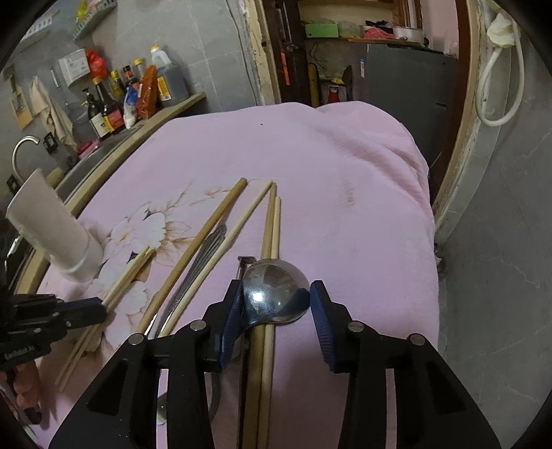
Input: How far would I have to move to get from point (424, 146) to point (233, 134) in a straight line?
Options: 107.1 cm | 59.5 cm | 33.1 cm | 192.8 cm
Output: 107.1 cm
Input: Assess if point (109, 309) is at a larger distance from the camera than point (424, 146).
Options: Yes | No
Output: No
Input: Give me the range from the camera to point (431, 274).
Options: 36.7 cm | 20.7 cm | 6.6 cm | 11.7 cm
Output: 11.7 cm
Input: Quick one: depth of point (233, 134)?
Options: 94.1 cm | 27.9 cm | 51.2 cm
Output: 27.9 cm
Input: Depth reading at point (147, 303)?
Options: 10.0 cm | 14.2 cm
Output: 14.2 cm
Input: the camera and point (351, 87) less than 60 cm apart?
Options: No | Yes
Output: No
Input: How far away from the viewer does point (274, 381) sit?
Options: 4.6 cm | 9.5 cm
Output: 9.5 cm
